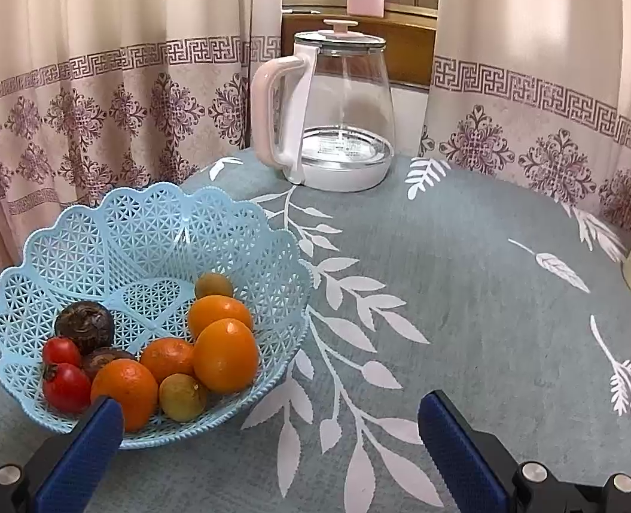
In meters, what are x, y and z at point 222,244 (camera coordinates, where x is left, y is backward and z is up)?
(0.074, -0.288, 0.010)

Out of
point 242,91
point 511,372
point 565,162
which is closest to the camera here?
point 511,372

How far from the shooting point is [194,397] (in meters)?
0.17

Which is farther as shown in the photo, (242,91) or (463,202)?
(242,91)

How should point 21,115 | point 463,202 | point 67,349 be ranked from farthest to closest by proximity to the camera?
point 21,115, point 463,202, point 67,349

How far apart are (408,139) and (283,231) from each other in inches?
17.26

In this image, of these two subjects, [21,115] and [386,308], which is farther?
[21,115]

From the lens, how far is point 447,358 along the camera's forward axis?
0.814 ft

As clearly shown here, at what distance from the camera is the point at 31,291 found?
0.21 meters

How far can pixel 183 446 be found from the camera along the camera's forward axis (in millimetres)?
178

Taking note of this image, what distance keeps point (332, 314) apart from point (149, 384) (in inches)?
5.85

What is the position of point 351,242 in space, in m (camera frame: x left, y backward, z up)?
(-0.034, -0.351, 0.013)

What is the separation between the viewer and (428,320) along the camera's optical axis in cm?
27.7

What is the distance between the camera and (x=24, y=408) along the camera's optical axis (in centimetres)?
12.8

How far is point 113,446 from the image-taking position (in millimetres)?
88

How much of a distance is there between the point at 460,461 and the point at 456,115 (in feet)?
1.77

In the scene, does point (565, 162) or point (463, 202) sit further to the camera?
point (565, 162)

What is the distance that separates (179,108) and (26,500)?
708mm

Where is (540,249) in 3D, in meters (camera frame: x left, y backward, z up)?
(-0.262, -0.372, 0.013)

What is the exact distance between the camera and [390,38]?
0.54 meters

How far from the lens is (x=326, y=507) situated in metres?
0.16

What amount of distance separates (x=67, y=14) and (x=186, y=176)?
1.530ft

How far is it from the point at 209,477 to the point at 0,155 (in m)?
1.19
